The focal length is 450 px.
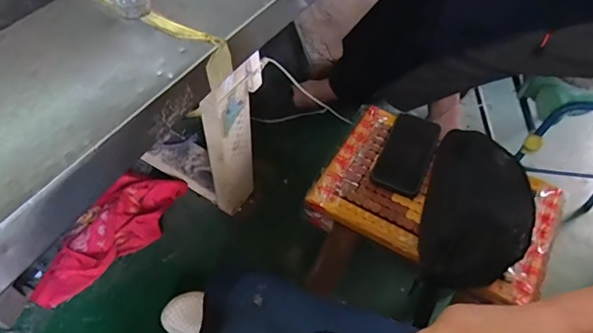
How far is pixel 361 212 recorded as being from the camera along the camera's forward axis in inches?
27.32

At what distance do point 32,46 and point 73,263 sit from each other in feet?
2.36

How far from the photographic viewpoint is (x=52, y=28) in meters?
0.55

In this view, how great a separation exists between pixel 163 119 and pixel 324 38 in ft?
3.73

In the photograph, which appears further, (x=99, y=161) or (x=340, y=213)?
(x=340, y=213)

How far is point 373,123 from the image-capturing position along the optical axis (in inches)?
32.00

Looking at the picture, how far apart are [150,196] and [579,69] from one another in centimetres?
101.8

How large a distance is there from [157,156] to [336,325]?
828mm

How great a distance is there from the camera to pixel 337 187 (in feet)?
2.35

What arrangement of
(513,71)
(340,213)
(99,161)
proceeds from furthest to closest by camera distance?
(513,71), (340,213), (99,161)

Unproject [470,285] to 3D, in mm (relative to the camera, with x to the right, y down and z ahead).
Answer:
(246, 169, 639)

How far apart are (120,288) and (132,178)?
1.088 ft

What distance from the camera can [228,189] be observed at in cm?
106.8

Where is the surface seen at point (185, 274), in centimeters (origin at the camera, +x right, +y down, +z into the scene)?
(-28.0, 27.3, 114.5)

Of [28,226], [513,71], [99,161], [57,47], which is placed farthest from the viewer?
[513,71]

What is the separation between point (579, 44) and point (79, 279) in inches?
46.66

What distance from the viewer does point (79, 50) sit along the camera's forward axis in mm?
521

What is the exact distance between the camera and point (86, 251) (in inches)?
43.57

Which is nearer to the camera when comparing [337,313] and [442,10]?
[337,313]

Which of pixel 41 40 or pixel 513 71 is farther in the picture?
pixel 513 71

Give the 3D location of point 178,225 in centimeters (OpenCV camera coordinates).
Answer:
(-30.5, 15.4, 117.4)

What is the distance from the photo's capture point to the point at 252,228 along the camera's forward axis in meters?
1.24

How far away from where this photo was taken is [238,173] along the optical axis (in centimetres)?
104.9
